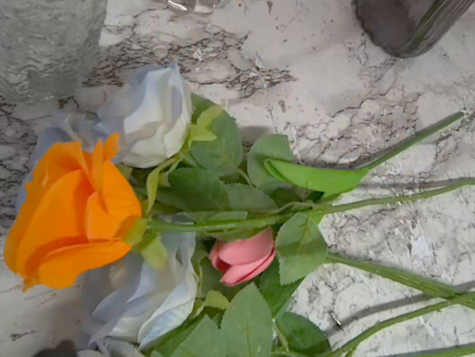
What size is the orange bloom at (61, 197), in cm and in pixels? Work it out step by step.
True size ~ 4.8 cm
Opposite edges: (47, 152), (85, 271)
Size in the image = sqrt((85 - 47)**2 + (271 - 152)**2) = 125 px
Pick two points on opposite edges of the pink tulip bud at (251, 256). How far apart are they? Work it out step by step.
True size ~ 3.5 cm
Opposite edges: (215, 266), (275, 251)
Size in the image = sqrt((275 - 215)**2 + (266 - 251)**2) = 62 px
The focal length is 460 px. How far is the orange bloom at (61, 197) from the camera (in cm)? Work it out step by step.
Distance from the camera = focal length * true size / size in the image = 460 * 4.8 / 125 = 17.7 cm
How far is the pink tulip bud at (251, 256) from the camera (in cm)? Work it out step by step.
Distance from the camera = focal length * true size / size in the image = 460 * 3.5 / 62 = 26.0 cm
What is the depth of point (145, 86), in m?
0.24
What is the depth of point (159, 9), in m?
0.38
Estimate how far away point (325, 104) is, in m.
0.42
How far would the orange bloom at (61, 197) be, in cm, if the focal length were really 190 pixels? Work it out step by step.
Distance from the camera = focal length * true size / size in the image = 190 * 4.8 / 125 = 7.3 cm
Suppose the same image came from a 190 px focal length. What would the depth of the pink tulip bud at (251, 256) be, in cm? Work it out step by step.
Distance from the camera = focal length * true size / size in the image = 190 * 3.5 / 62 = 10.7 cm
